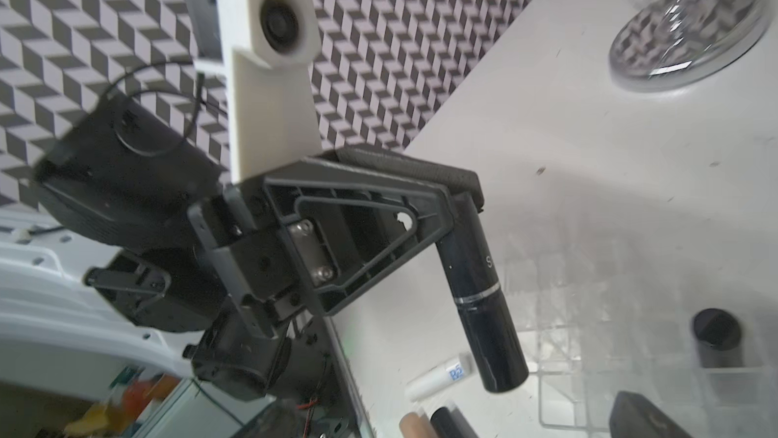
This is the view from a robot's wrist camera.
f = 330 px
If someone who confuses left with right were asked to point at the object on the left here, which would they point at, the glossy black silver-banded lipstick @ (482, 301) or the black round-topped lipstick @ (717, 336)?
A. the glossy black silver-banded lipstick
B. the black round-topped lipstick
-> B. the black round-topped lipstick
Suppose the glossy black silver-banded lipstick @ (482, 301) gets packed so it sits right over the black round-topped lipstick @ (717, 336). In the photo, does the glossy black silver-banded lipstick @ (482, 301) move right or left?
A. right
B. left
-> A. right
